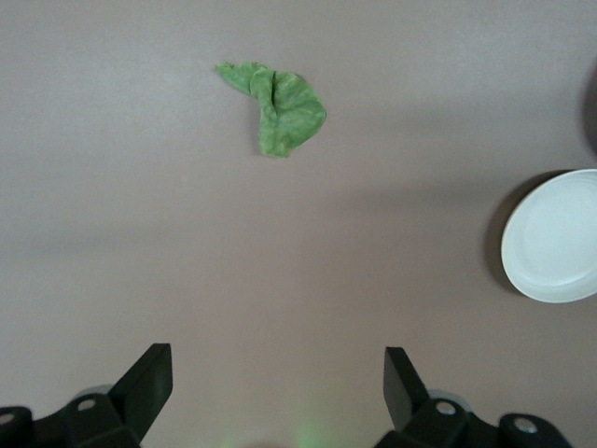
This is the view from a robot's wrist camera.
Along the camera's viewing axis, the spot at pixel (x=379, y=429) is 64.2 centimeters out.
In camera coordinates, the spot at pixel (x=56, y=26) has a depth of 42.5 centimeters.
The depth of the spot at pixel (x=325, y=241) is 52.1 centimeters.
